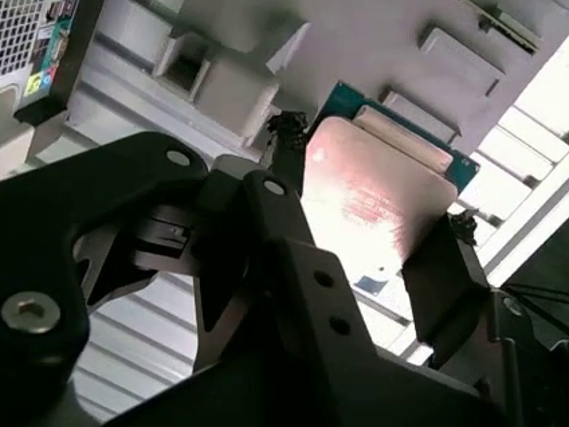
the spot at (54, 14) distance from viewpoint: 34 cm
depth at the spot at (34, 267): 7 cm
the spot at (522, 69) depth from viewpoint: 33 cm
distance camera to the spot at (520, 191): 38 cm
